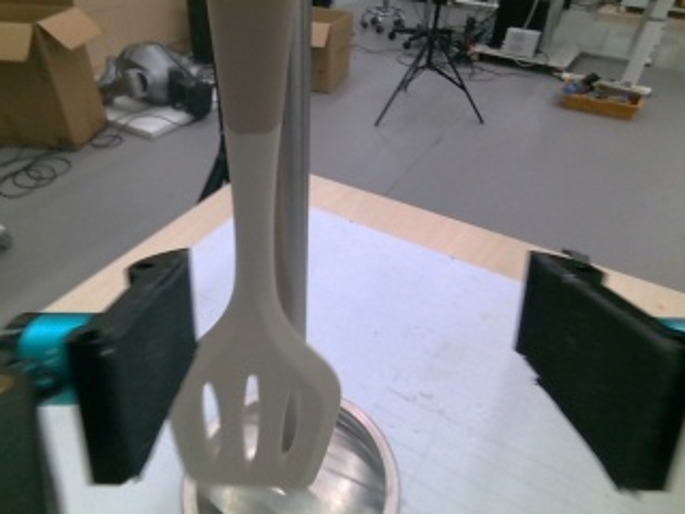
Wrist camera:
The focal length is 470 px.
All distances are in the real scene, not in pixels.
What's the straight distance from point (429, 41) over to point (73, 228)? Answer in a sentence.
The 3D distance between point (429, 41) and point (73, 228) comes to 7.6 feet.
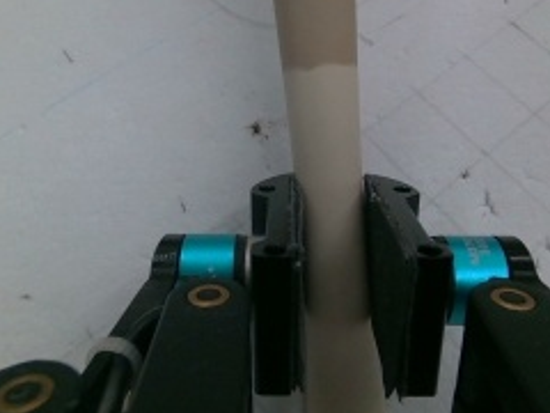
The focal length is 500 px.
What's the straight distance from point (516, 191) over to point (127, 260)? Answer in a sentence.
The 3D distance between point (516, 191) and point (127, 260) comes to 0.3 feet.
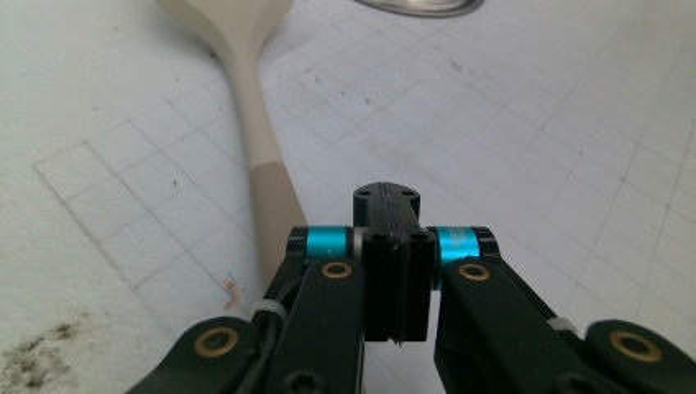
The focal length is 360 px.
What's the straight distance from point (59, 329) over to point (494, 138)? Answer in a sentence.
The 3D distance between point (59, 329) and point (494, 138) comes to 0.7 feet.
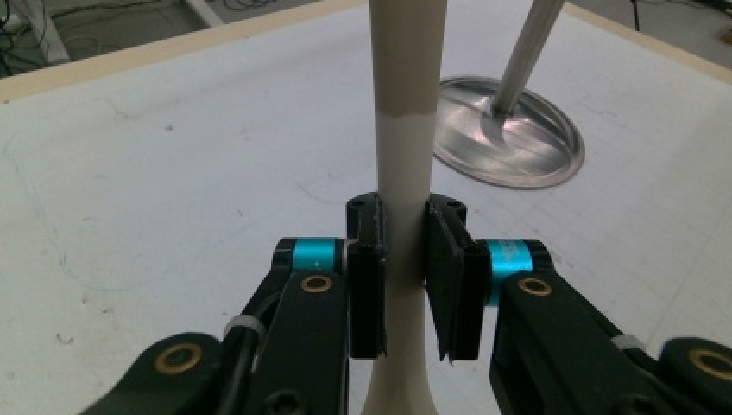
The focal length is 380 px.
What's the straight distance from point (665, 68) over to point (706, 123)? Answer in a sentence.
The 3D distance between point (665, 68) and point (706, 123) comes to 0.4 feet.
